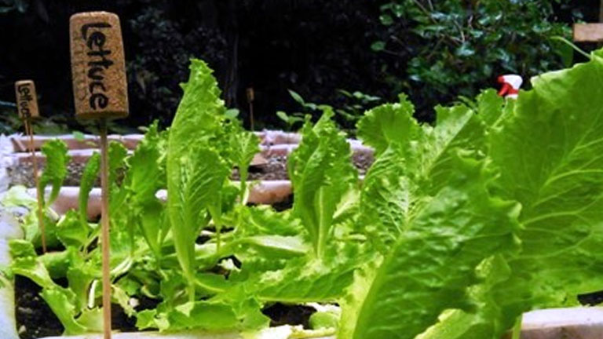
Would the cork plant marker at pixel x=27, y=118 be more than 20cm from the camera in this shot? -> yes
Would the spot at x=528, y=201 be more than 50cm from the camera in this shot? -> no
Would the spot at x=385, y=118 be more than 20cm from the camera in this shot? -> yes
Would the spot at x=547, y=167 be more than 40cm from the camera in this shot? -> no
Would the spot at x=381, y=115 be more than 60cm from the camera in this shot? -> no
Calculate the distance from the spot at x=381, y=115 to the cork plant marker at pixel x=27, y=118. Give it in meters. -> approximately 0.097m
